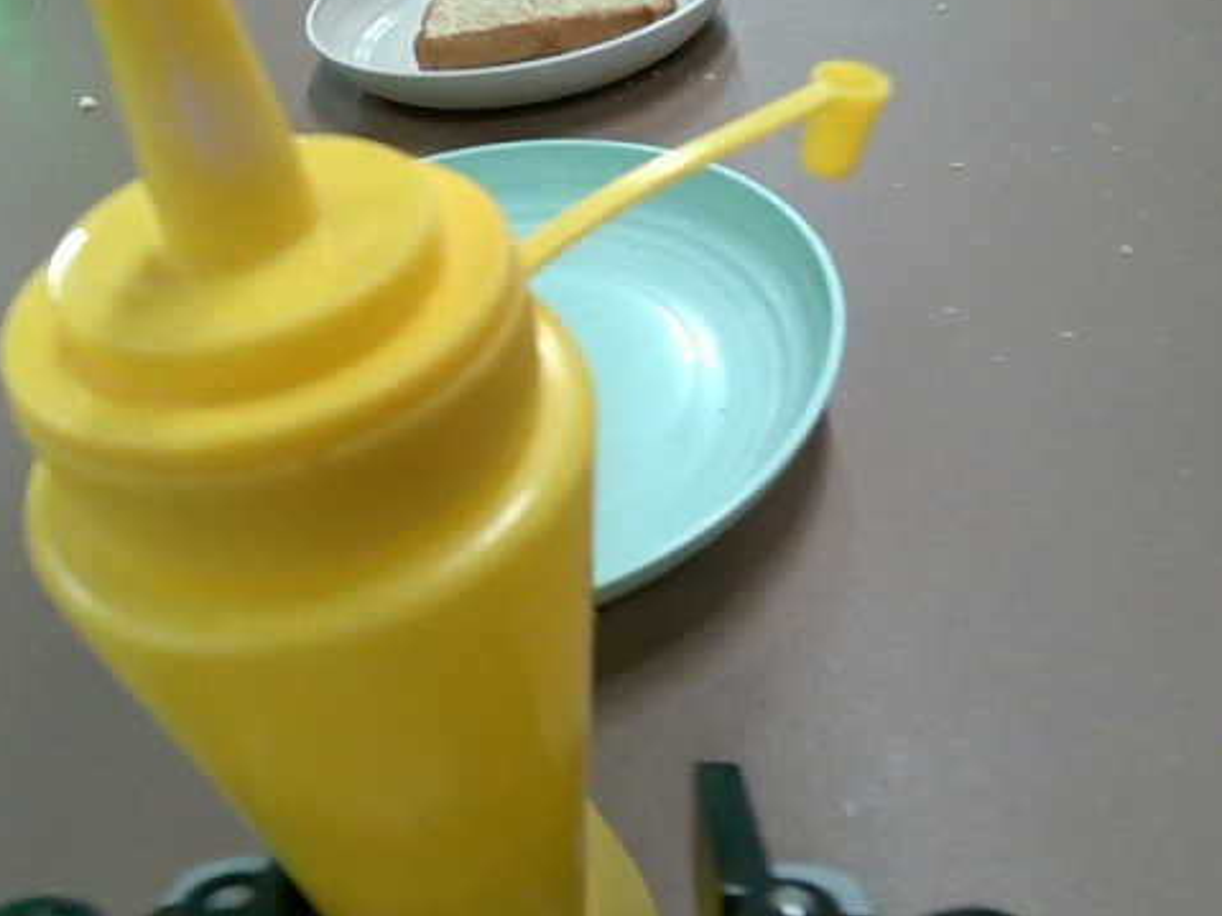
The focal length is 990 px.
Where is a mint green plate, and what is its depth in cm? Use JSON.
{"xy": [705, 348], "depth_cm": 27.7}
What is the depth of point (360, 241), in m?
0.064
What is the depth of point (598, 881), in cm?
16.7
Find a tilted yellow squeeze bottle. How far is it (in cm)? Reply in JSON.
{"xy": [320, 526], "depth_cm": 6.3}
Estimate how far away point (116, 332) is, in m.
0.061
